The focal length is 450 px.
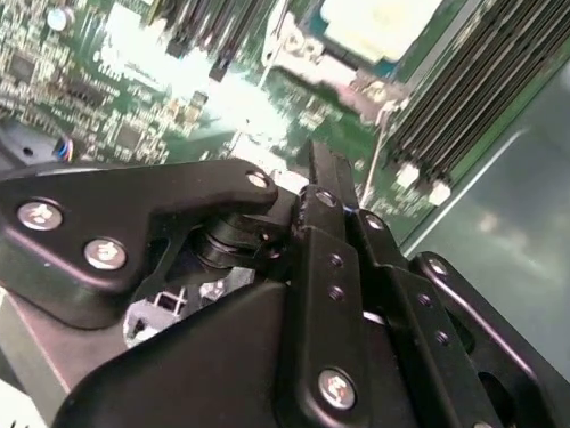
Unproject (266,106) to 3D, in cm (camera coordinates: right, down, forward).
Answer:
(-0.9, -5.4, 22.5)

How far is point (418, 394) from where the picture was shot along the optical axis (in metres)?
0.080

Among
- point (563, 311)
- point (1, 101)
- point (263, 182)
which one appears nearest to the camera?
point (263, 182)

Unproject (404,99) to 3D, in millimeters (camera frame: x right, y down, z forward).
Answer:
(58, -56, 217)

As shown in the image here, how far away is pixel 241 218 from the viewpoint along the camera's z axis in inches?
4.34

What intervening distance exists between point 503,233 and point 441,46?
90mm

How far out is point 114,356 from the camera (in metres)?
0.070

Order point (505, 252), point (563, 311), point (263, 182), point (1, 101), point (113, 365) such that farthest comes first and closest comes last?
point (1, 101)
point (505, 252)
point (563, 311)
point (263, 182)
point (113, 365)

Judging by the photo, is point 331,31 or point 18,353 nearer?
point 18,353

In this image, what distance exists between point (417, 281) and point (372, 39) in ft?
0.430

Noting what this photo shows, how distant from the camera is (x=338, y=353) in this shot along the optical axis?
7.2cm

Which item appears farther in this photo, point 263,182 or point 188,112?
point 188,112

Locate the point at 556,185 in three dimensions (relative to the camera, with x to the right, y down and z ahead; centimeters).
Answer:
(11.3, -1.2, 18.4)

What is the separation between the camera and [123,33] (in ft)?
0.679

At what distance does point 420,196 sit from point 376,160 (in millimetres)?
34

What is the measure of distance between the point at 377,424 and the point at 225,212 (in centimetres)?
5.6

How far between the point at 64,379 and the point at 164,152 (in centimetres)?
18.8

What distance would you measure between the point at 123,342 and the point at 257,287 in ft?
0.089

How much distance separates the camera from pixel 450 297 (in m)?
0.114

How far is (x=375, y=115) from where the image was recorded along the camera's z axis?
223 mm

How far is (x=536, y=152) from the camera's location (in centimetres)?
20.3

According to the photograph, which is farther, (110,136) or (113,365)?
(110,136)

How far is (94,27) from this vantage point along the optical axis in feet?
0.674
